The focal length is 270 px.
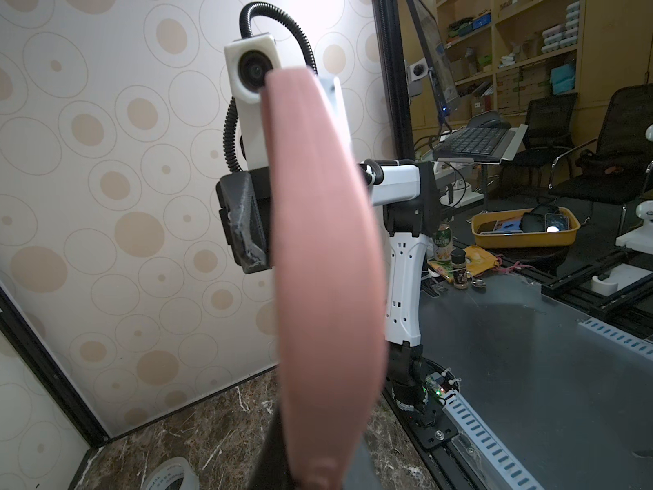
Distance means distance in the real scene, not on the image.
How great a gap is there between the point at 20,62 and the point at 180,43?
0.291 m

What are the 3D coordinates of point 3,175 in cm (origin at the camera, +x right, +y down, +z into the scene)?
(-66.0, -13.2, 52.1)

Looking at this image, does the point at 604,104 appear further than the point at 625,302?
Yes

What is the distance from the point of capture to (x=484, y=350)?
644 mm

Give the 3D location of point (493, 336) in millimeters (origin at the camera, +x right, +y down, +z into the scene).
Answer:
(393, 202, 674)

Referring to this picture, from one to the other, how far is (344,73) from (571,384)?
766 millimetres

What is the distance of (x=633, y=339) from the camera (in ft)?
1.924

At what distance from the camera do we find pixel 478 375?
1.955 feet

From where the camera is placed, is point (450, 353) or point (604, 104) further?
point (604, 104)

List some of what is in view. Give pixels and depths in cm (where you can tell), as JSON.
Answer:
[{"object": "tape roll", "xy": [172, 474]}, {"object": "case", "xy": [325, 254], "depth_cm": 5.7}]

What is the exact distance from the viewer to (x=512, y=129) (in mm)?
838

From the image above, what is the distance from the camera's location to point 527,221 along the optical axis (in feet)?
3.910

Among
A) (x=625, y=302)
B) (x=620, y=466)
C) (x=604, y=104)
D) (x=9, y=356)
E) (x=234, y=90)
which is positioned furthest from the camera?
(x=604, y=104)

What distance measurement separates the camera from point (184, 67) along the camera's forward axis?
1.859 ft

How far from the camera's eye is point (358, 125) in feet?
2.353

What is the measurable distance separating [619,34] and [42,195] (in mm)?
3803

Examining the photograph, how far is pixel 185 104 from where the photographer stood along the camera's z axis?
58.5 cm

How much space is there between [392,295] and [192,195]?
49.9cm
